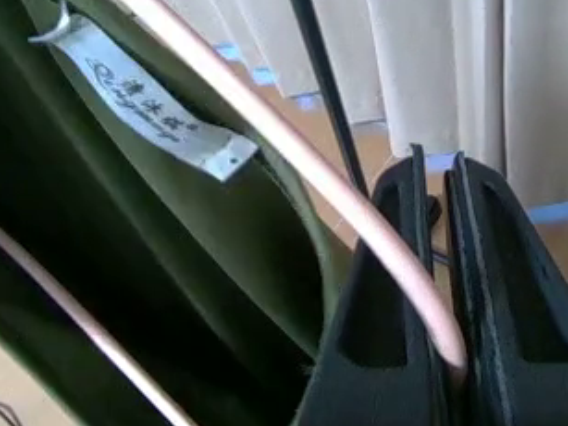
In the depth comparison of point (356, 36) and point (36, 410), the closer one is point (356, 36).
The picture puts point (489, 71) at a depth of 88.0 cm.
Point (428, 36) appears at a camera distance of 86.7 cm.
